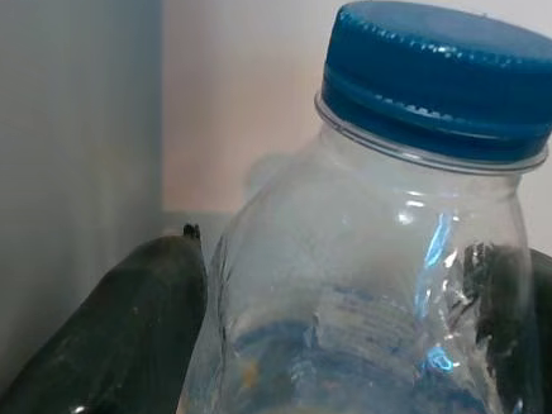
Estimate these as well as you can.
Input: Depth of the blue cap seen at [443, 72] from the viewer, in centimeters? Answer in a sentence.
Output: From the lens, the blue cap seen at [443, 72] is about 5.9 cm away.
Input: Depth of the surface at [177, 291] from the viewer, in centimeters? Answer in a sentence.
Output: From the lens, the surface at [177, 291] is about 7.7 cm away.
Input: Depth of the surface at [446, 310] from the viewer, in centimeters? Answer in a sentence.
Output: From the lens, the surface at [446, 310] is about 7.3 cm away.
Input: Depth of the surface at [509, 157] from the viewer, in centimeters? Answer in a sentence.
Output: From the lens, the surface at [509, 157] is about 6.7 cm away.
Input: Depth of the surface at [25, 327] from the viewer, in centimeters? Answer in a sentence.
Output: From the lens, the surface at [25, 327] is about 6.7 cm away.
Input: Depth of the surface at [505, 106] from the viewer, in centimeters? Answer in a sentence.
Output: From the lens, the surface at [505, 106] is about 6.0 cm away.
